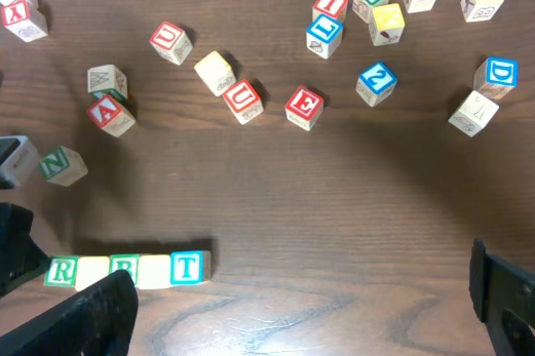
Question: Please report the left/right offset of the yellow-topped cube seen at 385,26 from the gripper. Roughly is fine.
Answer: Right: 0.09 meters.

Question: Could you estimate how far the shell-sided cube seen at 113,118 is from the fingertips of the gripper? Roughly is fine.
Answer: 0.33 meters.

Question: How much space is there between your fingertips and the yellow cube seen at 92,265? Roughly is fine.
Answer: 0.30 meters.

